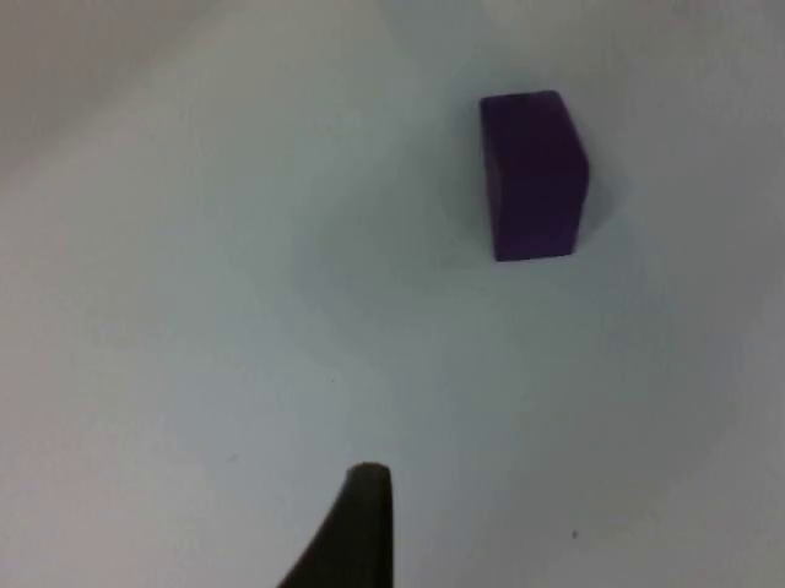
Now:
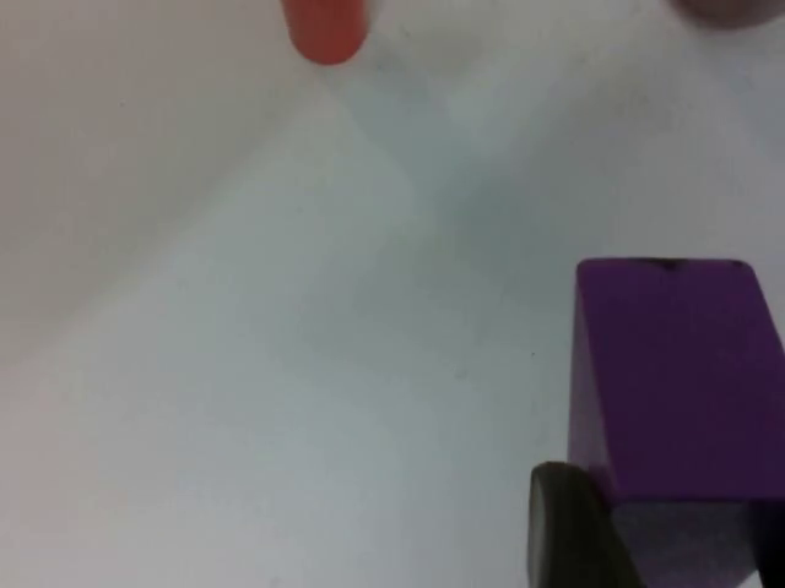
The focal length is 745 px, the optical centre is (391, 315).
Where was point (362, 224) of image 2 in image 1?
[353, 87]
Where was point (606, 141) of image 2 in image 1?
[628, 21]
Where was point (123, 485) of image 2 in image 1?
[75, 346]
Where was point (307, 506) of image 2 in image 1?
[270, 385]
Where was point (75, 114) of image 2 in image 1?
out of view
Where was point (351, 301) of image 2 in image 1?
[334, 172]
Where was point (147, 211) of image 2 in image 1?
[116, 46]
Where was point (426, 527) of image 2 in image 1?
[392, 416]
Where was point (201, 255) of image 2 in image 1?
[173, 103]
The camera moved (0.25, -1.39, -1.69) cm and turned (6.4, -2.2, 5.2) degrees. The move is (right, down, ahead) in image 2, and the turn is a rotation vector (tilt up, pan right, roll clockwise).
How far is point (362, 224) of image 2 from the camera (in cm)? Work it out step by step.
Match in image 1: (353, 87)
Lens distortion: small
Without the rotation = (353, 87) rotated by (-6.4, 2.2, -5.2) degrees = (366, 178)
Parallax in y = 178 - 224 = -46 px
Pixels from centre = 178 - 315 = -137 px
Depth = (focal length * move down - pixels from centre * move ahead) / parallax = (745 * (-1.39) - (-137) * (-1.69)) / (-46) = (-1035.55 - 231.53) / (-46) = -1267.08 / (-46) = 27.5 cm
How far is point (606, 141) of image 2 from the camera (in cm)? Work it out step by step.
Match in image 1: (628, 21)
Lens distortion: small
Without the rotation = (628, 21) rotated by (-6.4, 2.2, -5.2) degrees = (627, 90)
Parallax in y = 90 - 141 = -51 px
Pixels from centre = 90 - 315 = -225 px
Depth = (focal length * move down - pixels from centre * move ahead) / parallax = (745 * (-1.39) - (-225) * (-1.69)) / (-51) = (-1035.55 - 380.25) / (-51) = -1415.8 / (-51) = 27.8 cm
